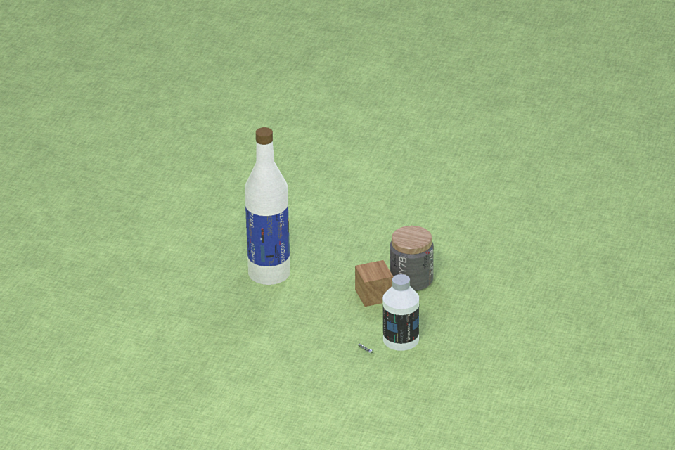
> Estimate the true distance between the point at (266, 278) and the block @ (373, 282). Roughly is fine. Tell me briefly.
The distance separating the point at (266, 278) and the block @ (373, 282) is roughly 0.2 meters.
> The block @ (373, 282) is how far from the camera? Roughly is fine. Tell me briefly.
The depth of the block @ (373, 282) is 4.4 meters.
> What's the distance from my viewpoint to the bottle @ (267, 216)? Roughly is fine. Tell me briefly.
The bottle @ (267, 216) is at a depth of 4.4 meters.
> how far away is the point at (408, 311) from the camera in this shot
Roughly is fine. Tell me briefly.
The distance between the lens and the point at (408, 311) is 4.2 meters.
